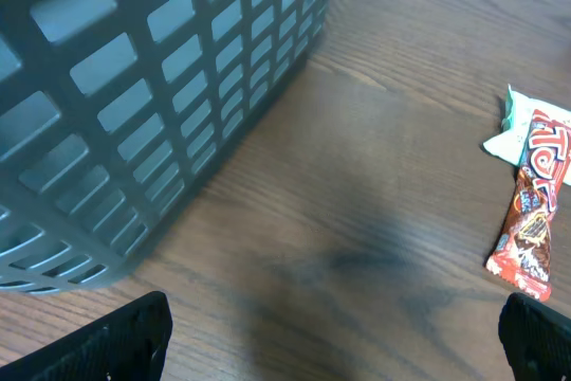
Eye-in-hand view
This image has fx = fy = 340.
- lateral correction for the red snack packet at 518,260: right: 0.150 m
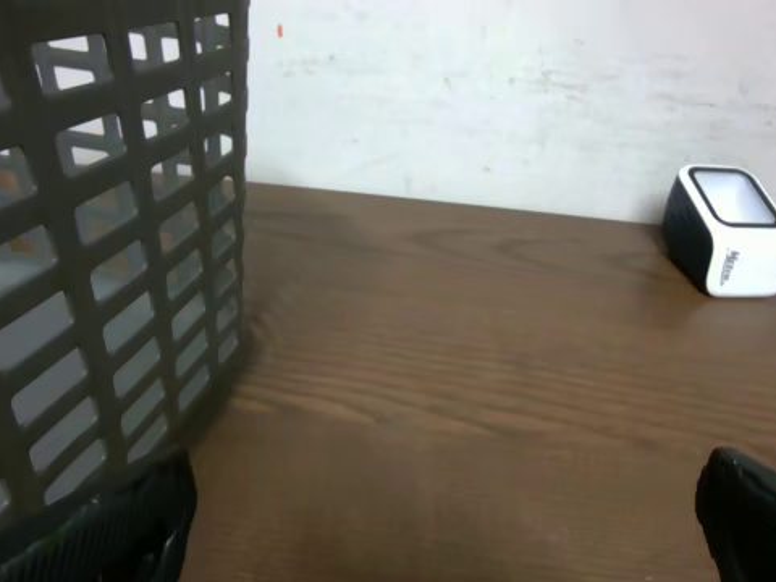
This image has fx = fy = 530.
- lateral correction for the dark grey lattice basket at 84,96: left: 0.101 m
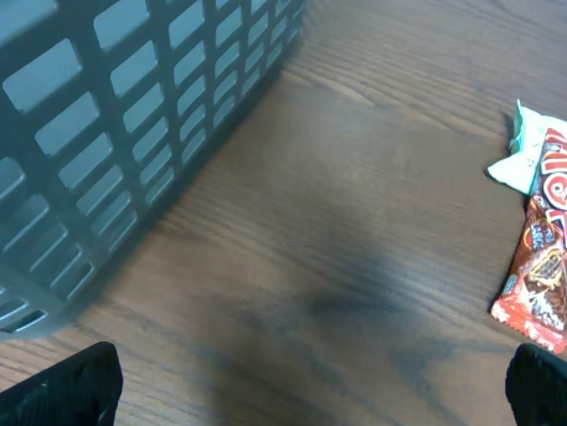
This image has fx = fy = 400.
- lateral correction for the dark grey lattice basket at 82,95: left: 0.083 m
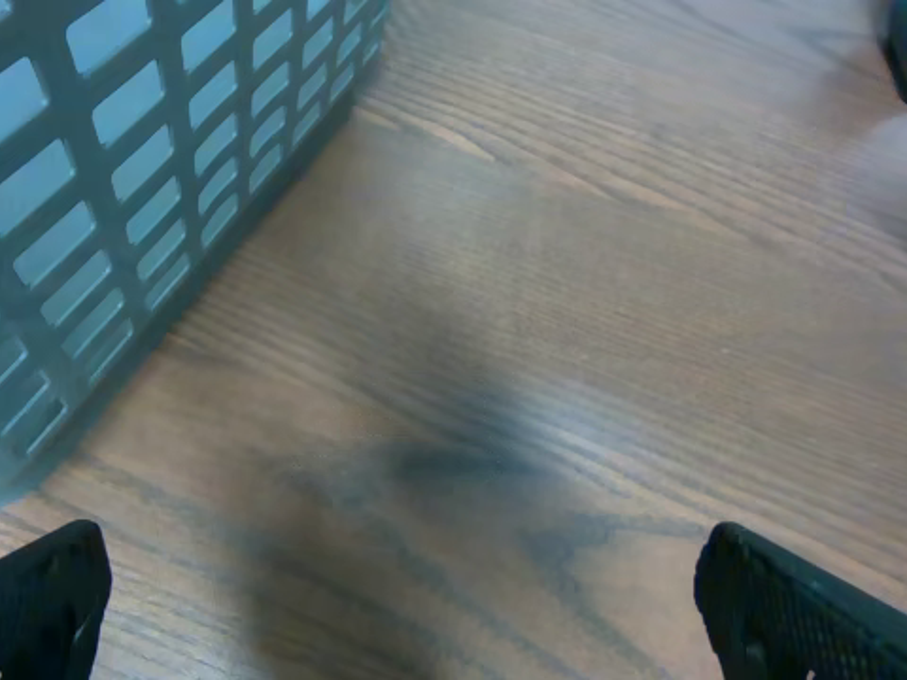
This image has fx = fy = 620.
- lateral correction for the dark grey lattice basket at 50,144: left: 0.083 m
